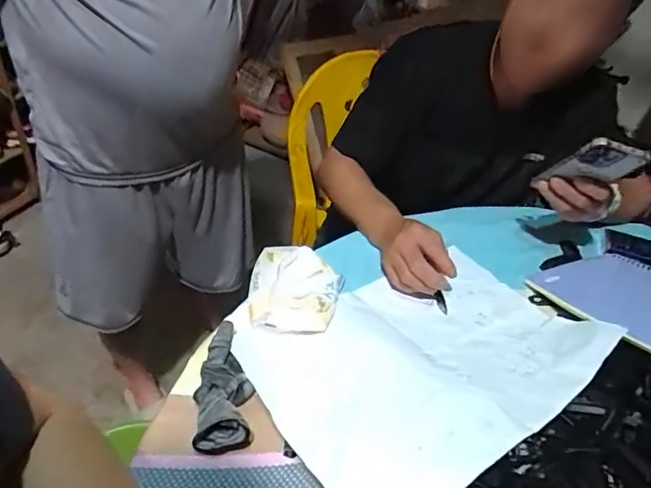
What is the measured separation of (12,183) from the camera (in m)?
2.138

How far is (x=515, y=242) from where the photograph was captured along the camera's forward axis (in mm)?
859

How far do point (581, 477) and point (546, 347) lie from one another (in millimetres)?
174

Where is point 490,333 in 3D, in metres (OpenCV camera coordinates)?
(0.224, 0.121, 0.683)

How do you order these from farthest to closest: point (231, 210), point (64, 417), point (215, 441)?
point (231, 210) → point (215, 441) → point (64, 417)

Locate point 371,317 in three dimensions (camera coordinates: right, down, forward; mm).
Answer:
(62, 99, 680)

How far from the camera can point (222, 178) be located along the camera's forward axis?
0.976 m

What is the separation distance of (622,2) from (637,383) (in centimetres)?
54.1

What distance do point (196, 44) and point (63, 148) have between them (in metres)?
0.280

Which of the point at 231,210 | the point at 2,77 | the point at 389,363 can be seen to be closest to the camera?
the point at 389,363

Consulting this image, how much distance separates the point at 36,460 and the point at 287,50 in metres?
2.355

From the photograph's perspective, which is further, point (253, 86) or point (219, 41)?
point (253, 86)

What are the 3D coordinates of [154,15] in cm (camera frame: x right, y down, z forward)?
(-24.0, -32.0, 70.4)

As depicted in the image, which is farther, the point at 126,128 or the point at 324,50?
the point at 324,50

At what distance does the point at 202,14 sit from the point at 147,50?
0.376 ft

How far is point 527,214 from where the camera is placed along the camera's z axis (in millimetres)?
928

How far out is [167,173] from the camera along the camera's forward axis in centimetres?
88.4

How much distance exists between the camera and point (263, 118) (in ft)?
9.000

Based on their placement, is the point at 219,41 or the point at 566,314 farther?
the point at 219,41

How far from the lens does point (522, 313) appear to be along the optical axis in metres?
0.722

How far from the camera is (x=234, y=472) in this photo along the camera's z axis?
0.510 meters

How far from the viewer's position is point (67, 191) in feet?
2.890

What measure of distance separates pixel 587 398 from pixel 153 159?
72.4 cm
